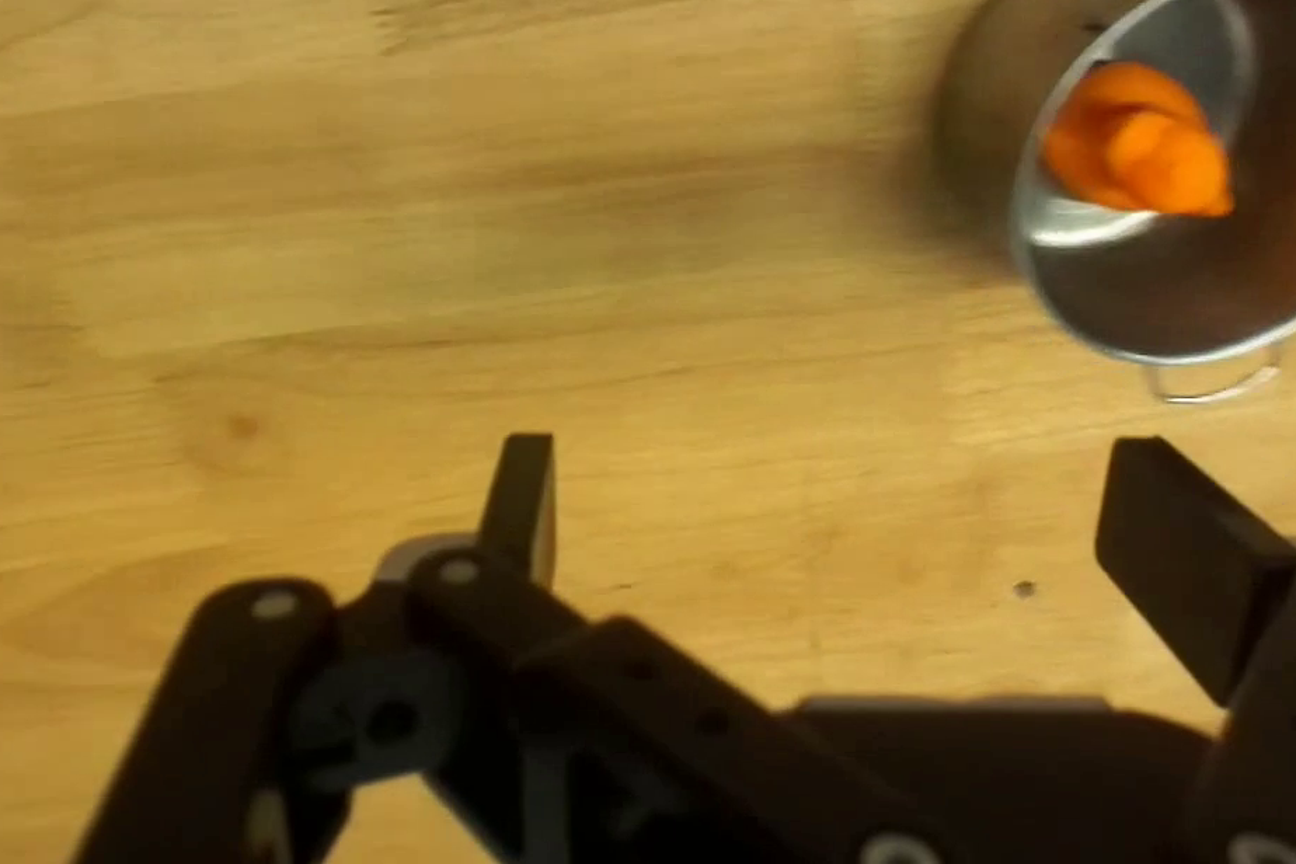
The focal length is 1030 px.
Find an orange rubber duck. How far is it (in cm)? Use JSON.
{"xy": [1143, 143], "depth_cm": 24.5}
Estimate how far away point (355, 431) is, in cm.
33.8
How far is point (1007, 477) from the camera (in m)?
0.36
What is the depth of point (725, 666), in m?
0.40
